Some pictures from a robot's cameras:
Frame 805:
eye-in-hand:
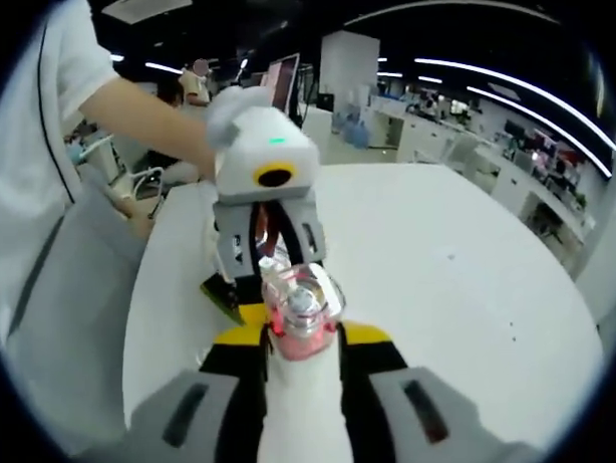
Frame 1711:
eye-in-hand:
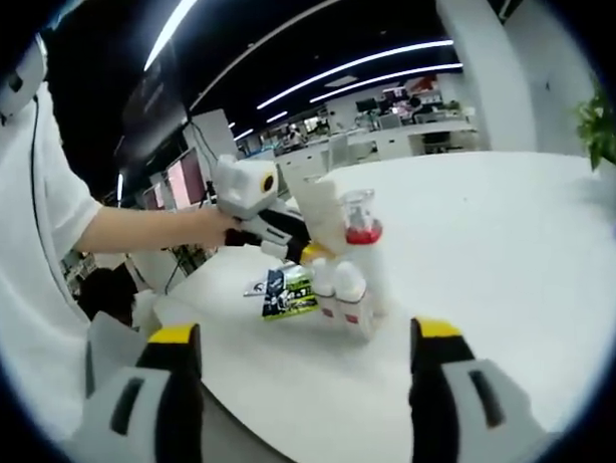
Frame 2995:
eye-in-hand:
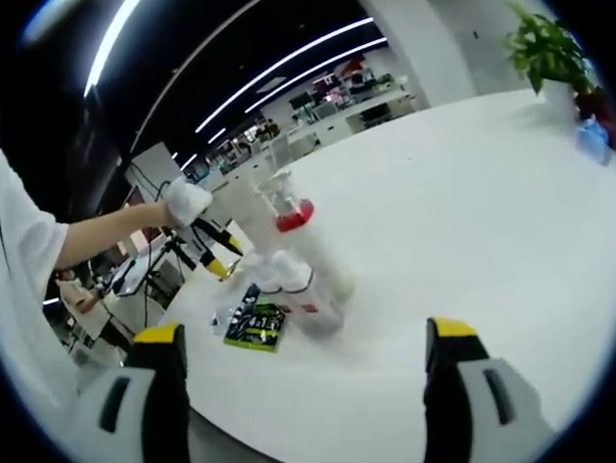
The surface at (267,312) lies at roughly 30.0 centimeters from the camera.
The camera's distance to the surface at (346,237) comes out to 35.8 centimeters.
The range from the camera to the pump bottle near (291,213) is 21.0 centimeters.
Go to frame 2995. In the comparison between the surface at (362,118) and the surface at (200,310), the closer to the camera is the surface at (200,310).
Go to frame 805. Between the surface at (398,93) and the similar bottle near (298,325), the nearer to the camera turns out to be the similar bottle near (298,325).
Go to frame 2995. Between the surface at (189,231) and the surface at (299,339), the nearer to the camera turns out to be the surface at (299,339).
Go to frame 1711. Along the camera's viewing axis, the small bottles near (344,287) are 20.0 centimeters out.
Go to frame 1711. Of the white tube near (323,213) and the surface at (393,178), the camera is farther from the surface at (393,178).
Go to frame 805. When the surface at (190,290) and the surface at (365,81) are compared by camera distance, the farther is the surface at (365,81).
